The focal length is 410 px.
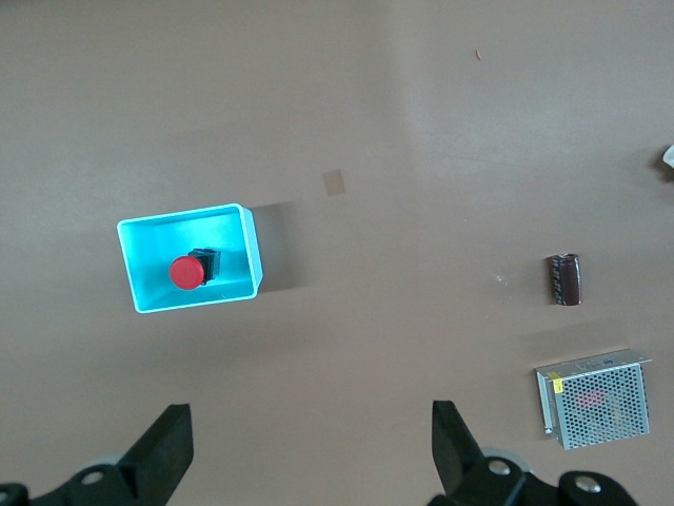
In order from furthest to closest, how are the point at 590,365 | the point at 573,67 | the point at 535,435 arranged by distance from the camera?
the point at 535,435
the point at 590,365
the point at 573,67

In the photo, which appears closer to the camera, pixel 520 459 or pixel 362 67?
pixel 362 67

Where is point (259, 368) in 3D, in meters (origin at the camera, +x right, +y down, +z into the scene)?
(-0.109, 0.150, 0.552)

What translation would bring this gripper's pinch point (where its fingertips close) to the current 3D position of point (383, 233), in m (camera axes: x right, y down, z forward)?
(0.066, -0.093, 0.358)

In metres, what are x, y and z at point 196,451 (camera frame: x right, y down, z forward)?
(-0.203, 0.274, 0.572)

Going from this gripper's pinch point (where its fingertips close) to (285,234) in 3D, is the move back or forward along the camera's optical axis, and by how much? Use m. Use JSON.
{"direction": "forward", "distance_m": 0.361}

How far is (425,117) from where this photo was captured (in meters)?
0.500

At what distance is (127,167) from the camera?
51.6cm

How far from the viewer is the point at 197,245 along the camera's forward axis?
1.736 ft

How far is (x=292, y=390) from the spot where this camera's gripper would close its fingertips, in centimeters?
41.3

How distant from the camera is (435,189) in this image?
0.512m

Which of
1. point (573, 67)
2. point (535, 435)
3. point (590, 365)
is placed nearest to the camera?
point (573, 67)

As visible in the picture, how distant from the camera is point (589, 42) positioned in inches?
19.02

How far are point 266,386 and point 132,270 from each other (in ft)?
0.756

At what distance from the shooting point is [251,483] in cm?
57.8

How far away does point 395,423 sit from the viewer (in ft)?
1.837

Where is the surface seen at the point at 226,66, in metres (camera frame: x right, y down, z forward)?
(-0.138, -0.233, 0.495)

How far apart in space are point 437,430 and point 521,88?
0.479 meters

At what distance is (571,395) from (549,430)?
2.89 inches

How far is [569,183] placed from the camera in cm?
50.8

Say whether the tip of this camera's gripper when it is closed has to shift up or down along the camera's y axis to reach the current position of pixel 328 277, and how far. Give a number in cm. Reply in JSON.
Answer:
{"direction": "up", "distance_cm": 3.6}

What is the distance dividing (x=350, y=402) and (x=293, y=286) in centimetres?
17.8

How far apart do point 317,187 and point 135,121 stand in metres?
0.242

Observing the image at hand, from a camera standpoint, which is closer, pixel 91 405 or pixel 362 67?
pixel 362 67

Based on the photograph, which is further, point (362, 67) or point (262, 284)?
point (262, 284)

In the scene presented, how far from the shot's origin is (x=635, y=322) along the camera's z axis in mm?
532

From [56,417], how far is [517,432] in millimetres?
644
